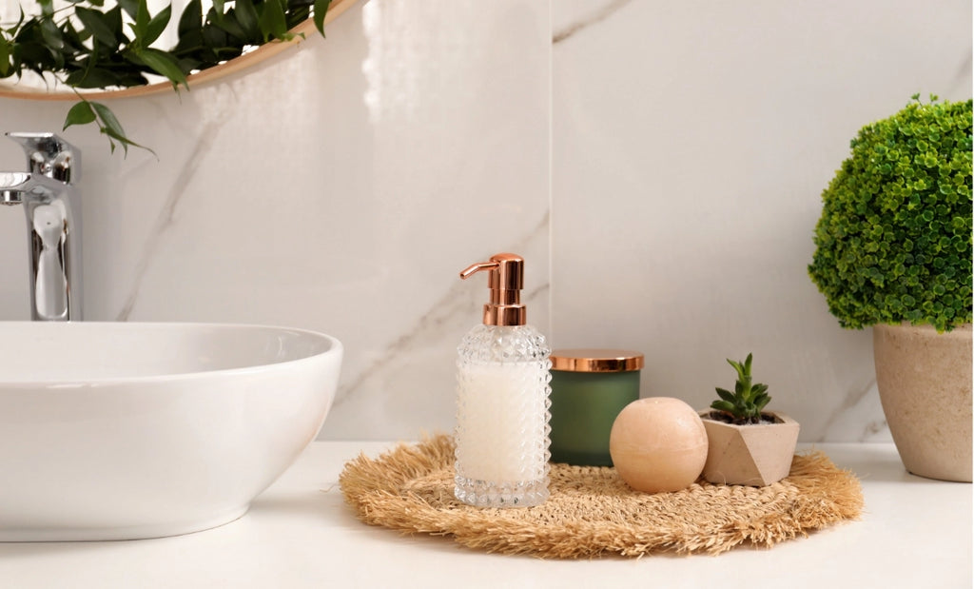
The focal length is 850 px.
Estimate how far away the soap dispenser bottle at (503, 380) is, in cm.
66.1
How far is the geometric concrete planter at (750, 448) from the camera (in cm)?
71.8
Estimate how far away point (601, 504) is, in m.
0.64
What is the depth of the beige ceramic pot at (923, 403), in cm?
75.1
